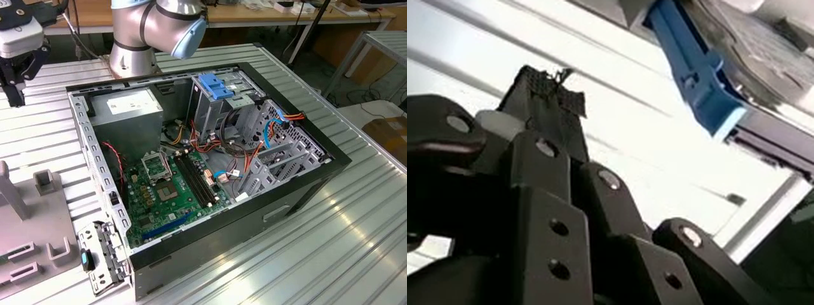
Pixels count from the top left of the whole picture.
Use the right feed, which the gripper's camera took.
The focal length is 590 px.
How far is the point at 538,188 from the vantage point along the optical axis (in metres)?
0.106

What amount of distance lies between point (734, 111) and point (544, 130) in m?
0.101

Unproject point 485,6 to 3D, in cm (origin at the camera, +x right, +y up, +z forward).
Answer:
(-7.6, 8.9, 35.2)

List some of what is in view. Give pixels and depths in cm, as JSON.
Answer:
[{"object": "disk", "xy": [778, 112], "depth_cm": 23.6}]

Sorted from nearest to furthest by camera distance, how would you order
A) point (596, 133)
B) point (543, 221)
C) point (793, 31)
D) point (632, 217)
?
1. point (543, 221)
2. point (632, 217)
3. point (793, 31)
4. point (596, 133)

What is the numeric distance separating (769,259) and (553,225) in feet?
5.242

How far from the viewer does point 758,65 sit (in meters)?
0.263

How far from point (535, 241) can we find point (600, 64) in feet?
1.002

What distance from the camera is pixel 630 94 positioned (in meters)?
0.398

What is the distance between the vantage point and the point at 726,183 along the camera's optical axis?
1.473ft

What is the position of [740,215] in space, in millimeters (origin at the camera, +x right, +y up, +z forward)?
(96, -47, 467)

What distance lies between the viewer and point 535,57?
0.375 meters

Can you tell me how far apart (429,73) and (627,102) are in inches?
5.22

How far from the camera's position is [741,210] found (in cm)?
46.5

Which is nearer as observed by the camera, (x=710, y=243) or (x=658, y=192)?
(x=710, y=243)

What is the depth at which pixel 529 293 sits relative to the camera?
0.247 feet

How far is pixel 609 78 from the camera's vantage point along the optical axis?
389mm

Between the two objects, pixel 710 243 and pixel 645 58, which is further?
pixel 645 58
